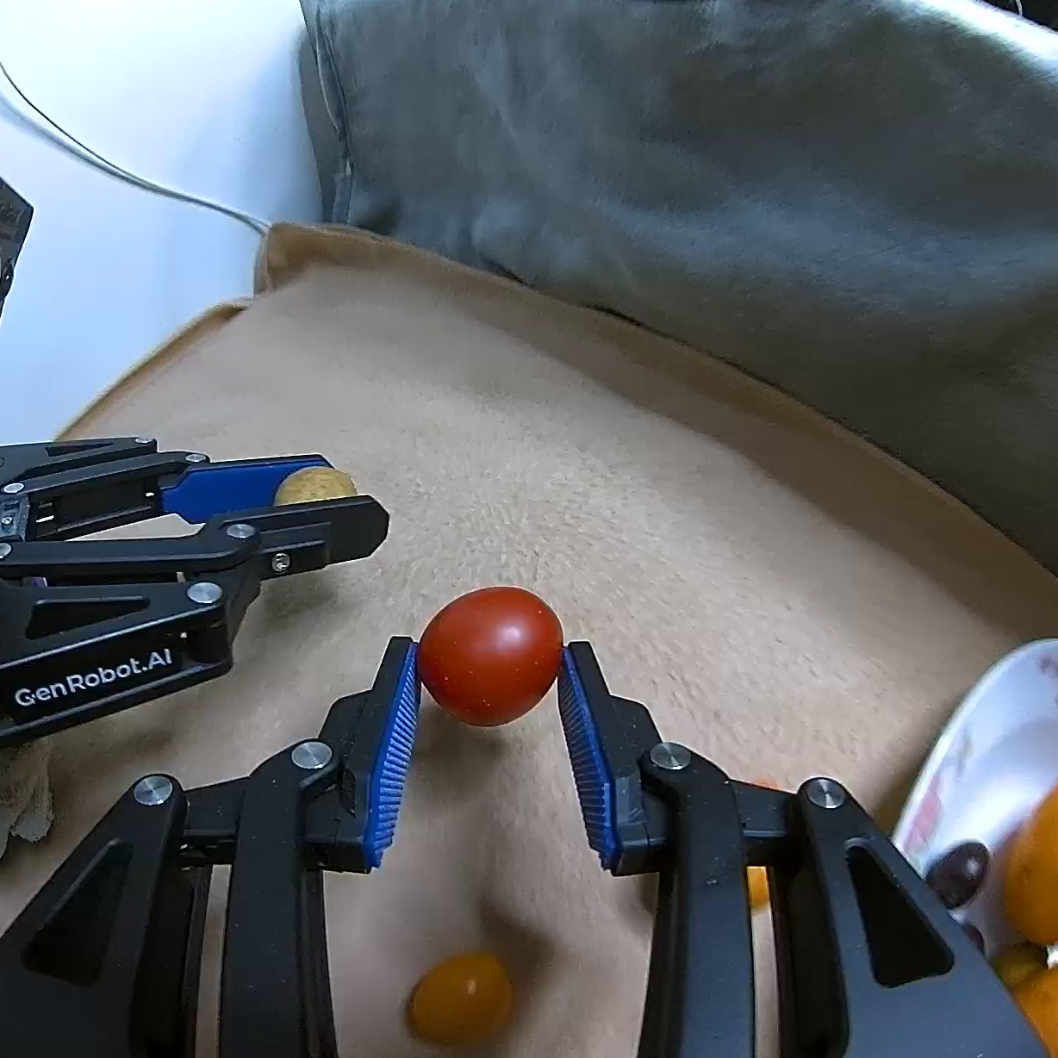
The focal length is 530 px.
Along the camera's viewing axis, the red tomato @ (491,647) is 4 inches out.
